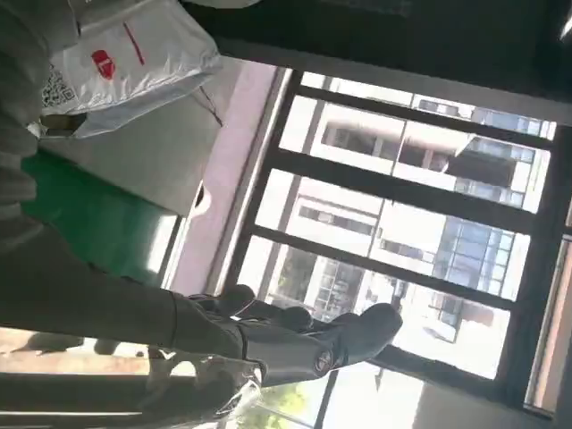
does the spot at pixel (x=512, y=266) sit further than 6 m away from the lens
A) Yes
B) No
B)
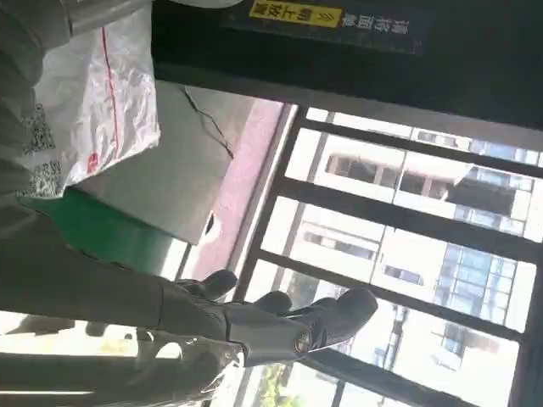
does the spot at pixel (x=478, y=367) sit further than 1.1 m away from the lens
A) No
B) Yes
B)
